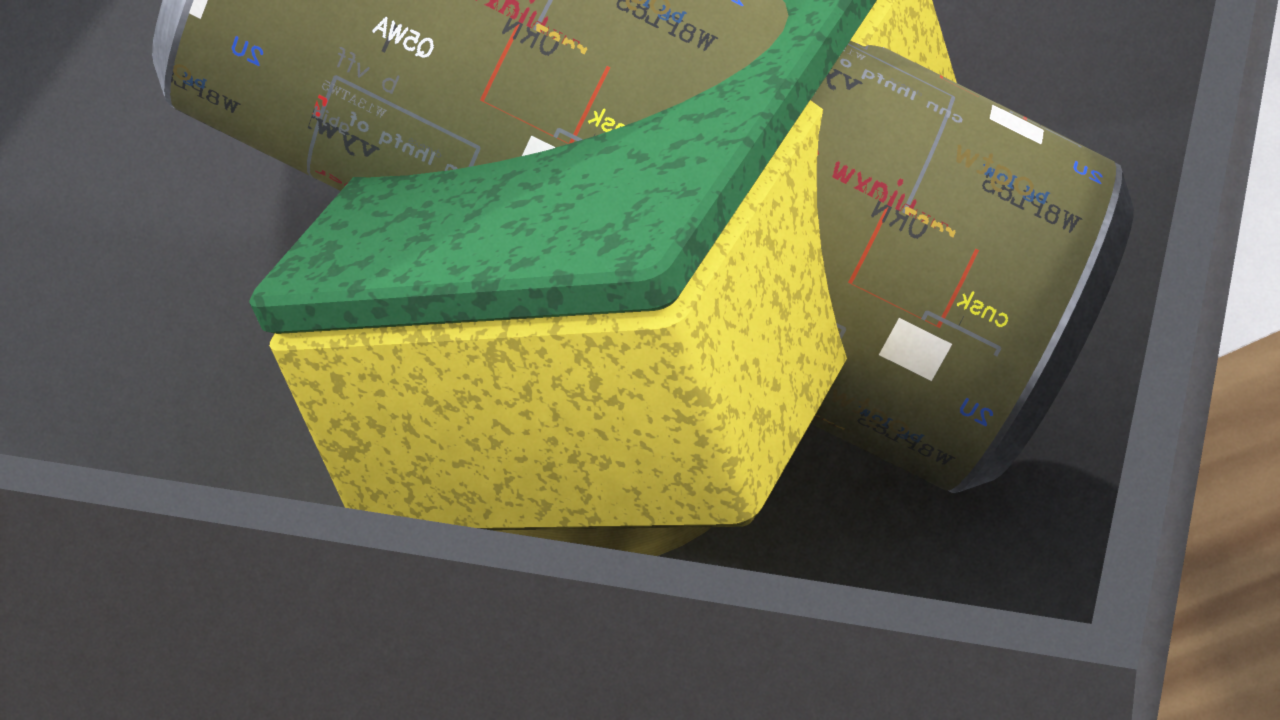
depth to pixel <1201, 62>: 0.486 m.
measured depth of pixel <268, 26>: 0.362 m.
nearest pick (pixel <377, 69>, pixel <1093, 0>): Pixel <377, 69>.
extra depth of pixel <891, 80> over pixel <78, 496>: 0.061 m.
